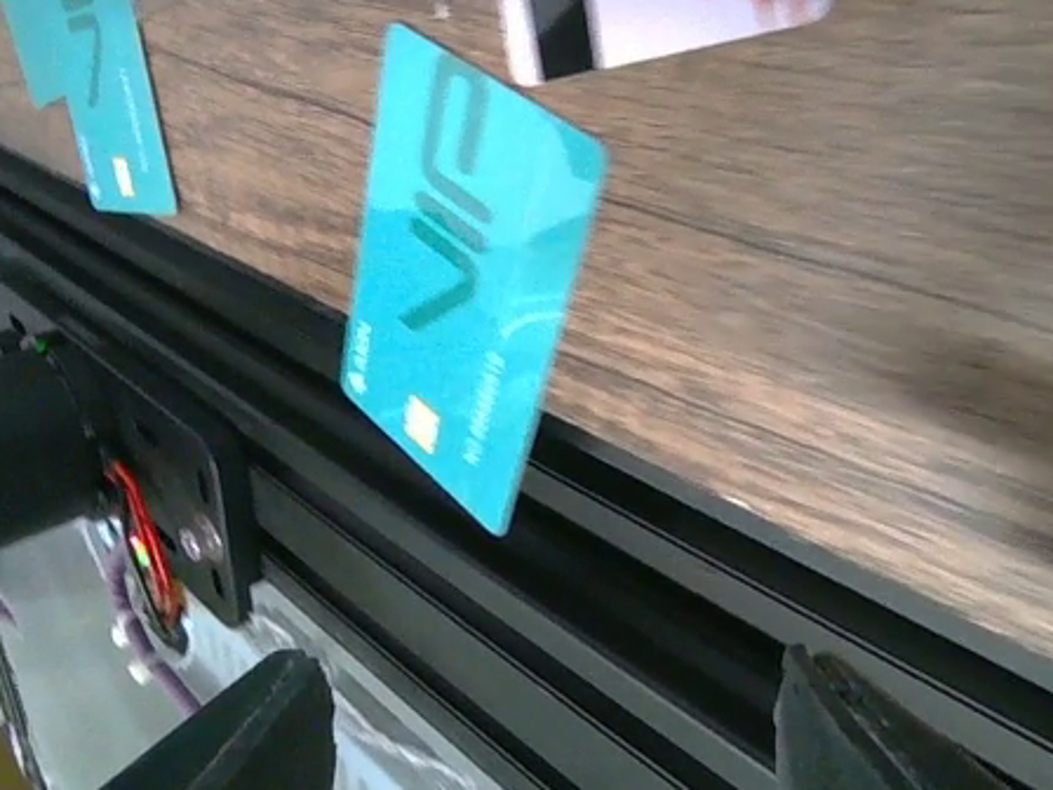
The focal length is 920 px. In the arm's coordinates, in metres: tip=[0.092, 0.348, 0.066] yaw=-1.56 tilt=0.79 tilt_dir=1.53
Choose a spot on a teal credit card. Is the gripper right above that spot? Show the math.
Teal credit card: at (485, 184)
Going straight down, the gripper lands at: (827, 517)
Offset right in the image ≈ -0.068 m
Offset up in the image ≈ 0.038 m
Image right, in the arm's axes = (cos(yaw), sin(yaw)) = (cos(-1.56), sin(-1.56)) = (0.011, -1.000)
Image up, in the arm's axes = (-sin(yaw), cos(yaw)) = (1.000, 0.011)
Move = offset right × image right + offset up × image up = -0.068 × (0.011, -1.000) + 0.038 × (1.000, 0.011) = (0.037, 0.068) m
Goal = tip + move = (0.092, 0.348) + (0.037, 0.068) = (0.129, 0.416) m
Length of the move = √(0.037² + 0.068²) = 0.077 m
Lined up (within 0.02 m)? 0.077 ≥ 0.02, so no
